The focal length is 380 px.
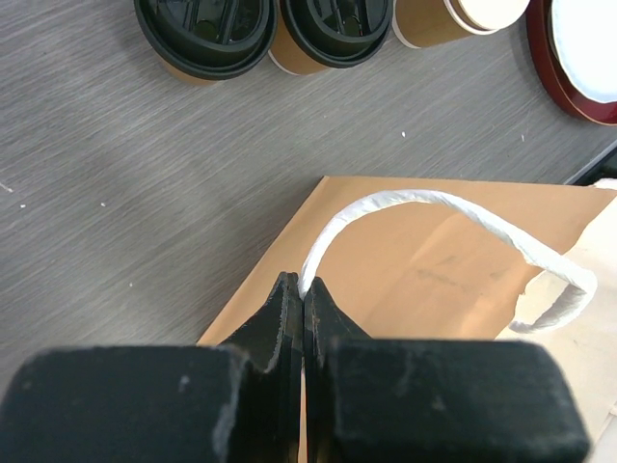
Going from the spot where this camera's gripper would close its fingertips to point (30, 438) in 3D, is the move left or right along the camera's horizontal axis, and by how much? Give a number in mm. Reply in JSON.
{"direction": "left", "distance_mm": 18}

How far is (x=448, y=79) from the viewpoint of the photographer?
42.8 cm

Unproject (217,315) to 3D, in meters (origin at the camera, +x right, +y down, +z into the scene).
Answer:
(-0.089, 0.079, 0.365)

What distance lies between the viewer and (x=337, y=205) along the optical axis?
313 mm

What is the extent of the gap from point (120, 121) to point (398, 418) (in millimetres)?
341

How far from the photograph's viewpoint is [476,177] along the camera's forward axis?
1.519 feet

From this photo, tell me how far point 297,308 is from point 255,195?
0.268m

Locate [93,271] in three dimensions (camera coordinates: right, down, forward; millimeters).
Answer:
(-183, 32, 318)

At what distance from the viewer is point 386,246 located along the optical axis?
220mm

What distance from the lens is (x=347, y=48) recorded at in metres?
0.271

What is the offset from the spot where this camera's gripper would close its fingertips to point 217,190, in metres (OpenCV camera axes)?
(-0.081, -0.058, 0.199)

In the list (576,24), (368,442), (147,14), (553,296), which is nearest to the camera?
(368,442)

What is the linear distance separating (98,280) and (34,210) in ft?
0.241

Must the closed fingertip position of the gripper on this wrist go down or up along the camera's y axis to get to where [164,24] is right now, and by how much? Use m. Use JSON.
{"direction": "up", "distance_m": 0.142}

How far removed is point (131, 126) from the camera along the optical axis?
0.314 meters

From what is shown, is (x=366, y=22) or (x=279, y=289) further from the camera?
(x=366, y=22)

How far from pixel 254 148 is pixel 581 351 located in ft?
0.948

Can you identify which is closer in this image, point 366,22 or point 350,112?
point 366,22

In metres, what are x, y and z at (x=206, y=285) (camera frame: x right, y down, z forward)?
(-0.097, 0.049, 0.357)

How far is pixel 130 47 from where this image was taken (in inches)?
12.01

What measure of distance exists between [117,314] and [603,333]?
13.81 inches

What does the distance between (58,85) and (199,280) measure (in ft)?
0.635

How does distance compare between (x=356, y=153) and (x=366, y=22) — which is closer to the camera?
(x=366, y=22)

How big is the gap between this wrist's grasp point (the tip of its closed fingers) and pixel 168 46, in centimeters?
18.2

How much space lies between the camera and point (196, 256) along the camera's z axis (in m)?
0.349

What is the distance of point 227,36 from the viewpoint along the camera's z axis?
9.17 inches

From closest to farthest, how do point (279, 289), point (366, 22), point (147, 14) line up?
1. point (279, 289)
2. point (147, 14)
3. point (366, 22)
